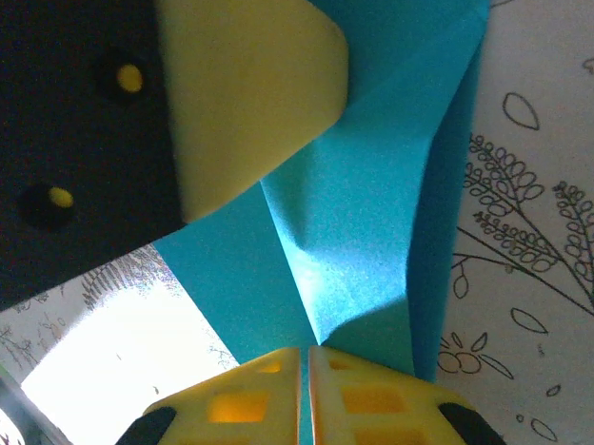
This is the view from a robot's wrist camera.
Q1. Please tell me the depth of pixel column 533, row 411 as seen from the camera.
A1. About 0.071 m from the camera.

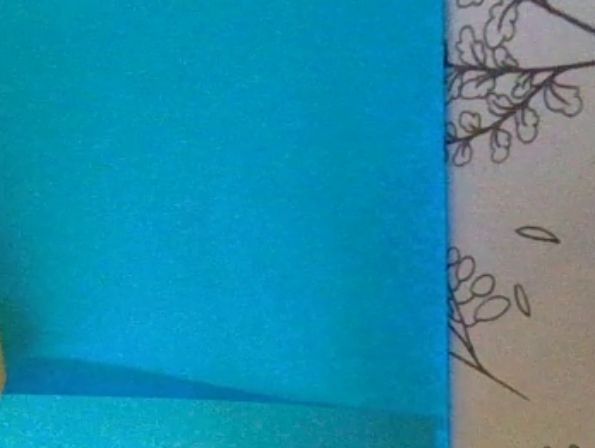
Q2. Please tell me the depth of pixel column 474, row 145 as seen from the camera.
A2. About 0.080 m from the camera.

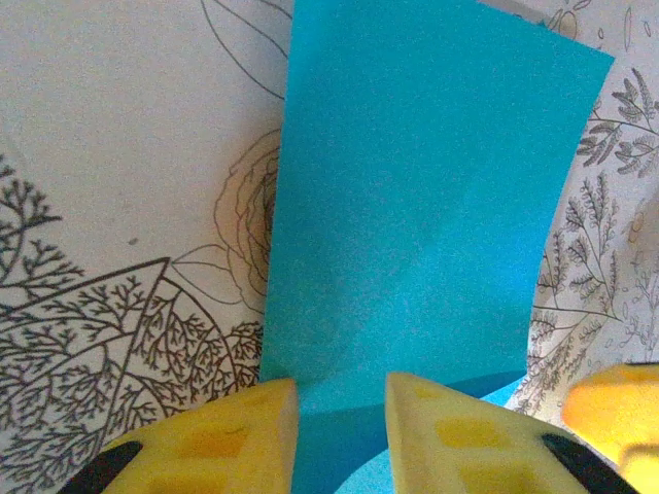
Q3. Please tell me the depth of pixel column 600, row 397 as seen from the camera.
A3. About 0.146 m from the camera.

